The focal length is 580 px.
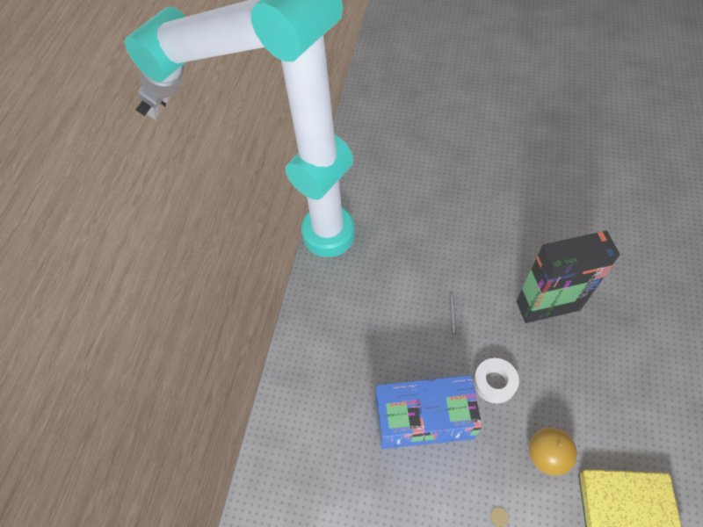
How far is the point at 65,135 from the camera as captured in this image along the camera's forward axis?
2.34 metres

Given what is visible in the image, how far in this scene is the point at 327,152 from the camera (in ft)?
2.52

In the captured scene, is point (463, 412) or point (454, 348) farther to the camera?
point (454, 348)

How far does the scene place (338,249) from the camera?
94.2 cm

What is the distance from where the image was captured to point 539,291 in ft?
2.64

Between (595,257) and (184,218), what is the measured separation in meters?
1.65

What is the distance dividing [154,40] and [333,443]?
586mm

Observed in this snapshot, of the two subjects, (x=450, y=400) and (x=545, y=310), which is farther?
(x=545, y=310)

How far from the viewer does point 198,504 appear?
1611 millimetres

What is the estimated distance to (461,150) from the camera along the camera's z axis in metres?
1.07

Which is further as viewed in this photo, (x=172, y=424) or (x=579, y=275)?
(x=172, y=424)

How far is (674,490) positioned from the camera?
0.76m

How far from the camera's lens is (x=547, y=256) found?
0.76m

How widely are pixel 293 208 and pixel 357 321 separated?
126.2cm

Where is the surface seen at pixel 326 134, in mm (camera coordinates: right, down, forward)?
(-32, -166, 742)

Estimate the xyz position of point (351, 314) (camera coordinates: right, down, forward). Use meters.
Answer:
(-0.001, 0.079, 0.908)

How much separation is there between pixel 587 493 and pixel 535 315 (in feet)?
0.83
